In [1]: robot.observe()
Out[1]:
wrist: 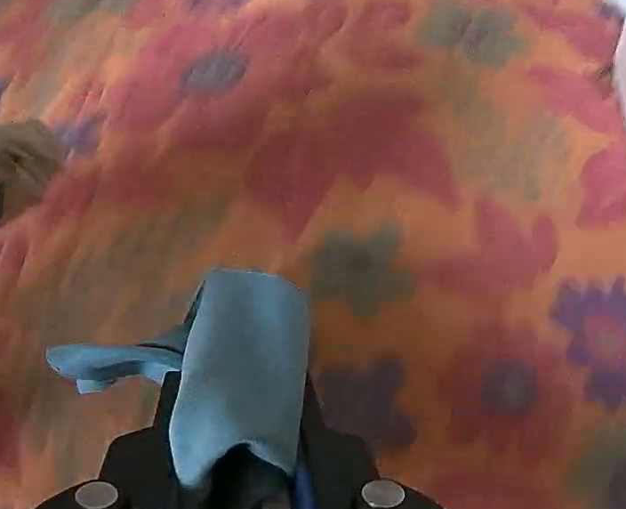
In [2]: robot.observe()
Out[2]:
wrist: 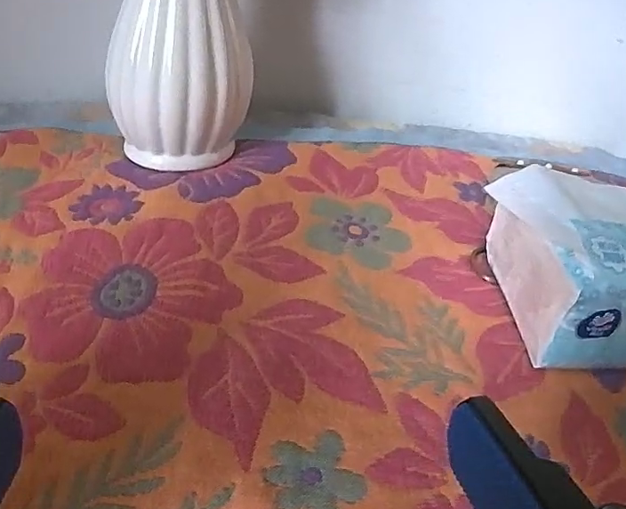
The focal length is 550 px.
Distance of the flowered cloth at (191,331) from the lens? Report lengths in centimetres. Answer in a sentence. The camera sees the flowered cloth at (191,331) at a depth of 21.6 centimeters.
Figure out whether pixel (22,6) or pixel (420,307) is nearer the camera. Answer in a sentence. Weighing pixel (420,307) against pixel (22,6) for camera distance, the nearer is pixel (420,307).
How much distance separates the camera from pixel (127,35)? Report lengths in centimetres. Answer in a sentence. Pixel (127,35) is at a depth of 28.1 centimeters.
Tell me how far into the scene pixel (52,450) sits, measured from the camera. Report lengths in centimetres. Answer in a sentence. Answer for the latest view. Pixel (52,450) sits 15.9 centimeters from the camera.
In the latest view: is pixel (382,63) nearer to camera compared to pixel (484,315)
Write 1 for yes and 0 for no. 0
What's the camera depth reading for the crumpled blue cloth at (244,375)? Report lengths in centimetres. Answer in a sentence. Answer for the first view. The crumpled blue cloth at (244,375) appears at a camera distance of 9.3 centimeters.
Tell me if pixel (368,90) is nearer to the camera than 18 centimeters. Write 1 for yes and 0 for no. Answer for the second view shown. 0
